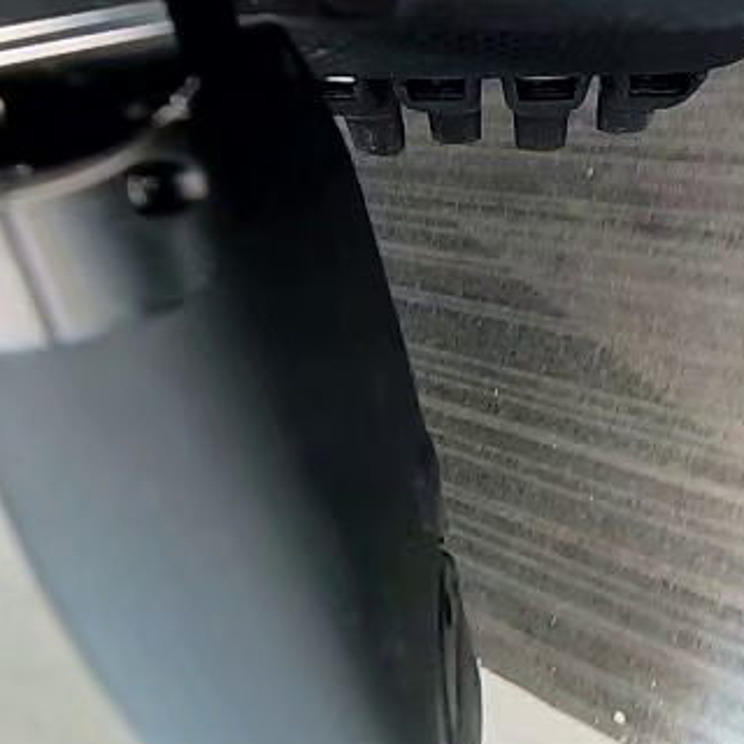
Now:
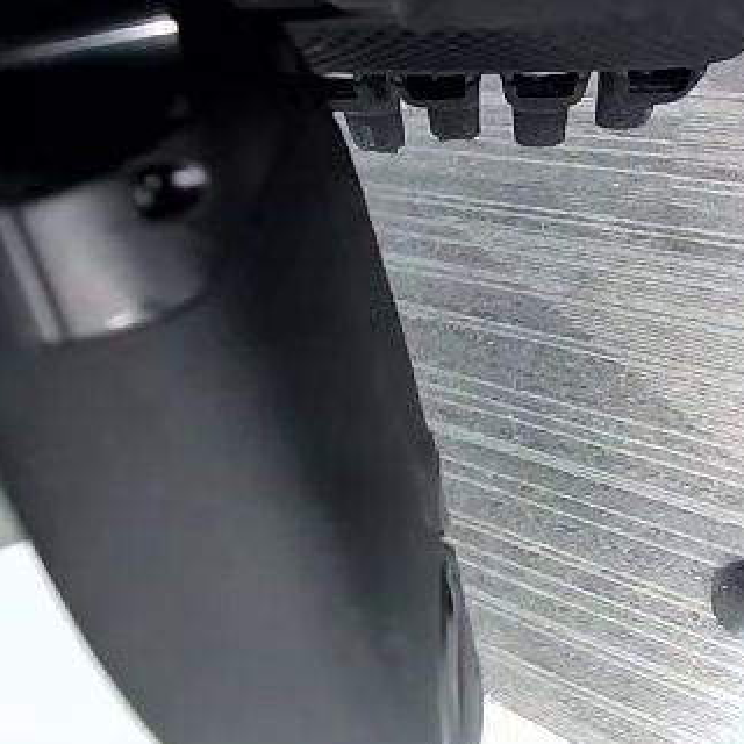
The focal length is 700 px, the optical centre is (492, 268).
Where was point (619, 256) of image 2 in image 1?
[594, 239]
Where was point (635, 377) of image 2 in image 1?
[607, 353]
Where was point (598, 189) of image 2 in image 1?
[574, 176]
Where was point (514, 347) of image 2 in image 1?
[499, 327]
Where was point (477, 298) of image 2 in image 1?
[467, 282]
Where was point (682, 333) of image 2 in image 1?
[650, 310]
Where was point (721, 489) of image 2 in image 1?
[687, 460]
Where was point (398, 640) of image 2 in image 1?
on the gripper
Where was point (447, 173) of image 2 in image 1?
[442, 167]
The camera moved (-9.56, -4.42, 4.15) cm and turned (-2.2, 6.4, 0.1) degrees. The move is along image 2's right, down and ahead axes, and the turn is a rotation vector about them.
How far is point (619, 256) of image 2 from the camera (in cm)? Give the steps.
In image 1: (594, 239)
Lens distortion: small
With the camera's turn undone = (594, 239) rotated by (2.2, -6.4, -0.1) degrees = (515, 212)
Parallax in x = 515 - 619 = -104 px
Pixels from centre = 515 - 492 = 23 px
Depth = (focal length * move right - pixels from centre * move ahead) / parallax = (700 * (-9.56) - 23 * 4.15) / (-104) = (-6692 - 95.45) / (-104) = -6787.45 / (-104) = 65.3 cm
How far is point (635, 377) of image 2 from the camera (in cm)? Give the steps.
In image 1: (607, 353)
Lens distortion: small
With the camera's turn undone = (607, 353) rotated by (2.2, -6.4, -0.1) degrees = (528, 325)
Parallax in x = 528 - 635 = -107 px
Pixels from centre = 528 - 492 = 36 px
Depth = (focal length * move right - pixels from centre * move ahead) / parallax = (700 * (-9.56) - 36 * 4.15) / (-107) = (-6692 - 149.4) / (-107) = -6841.4 / (-107) = 63.9 cm
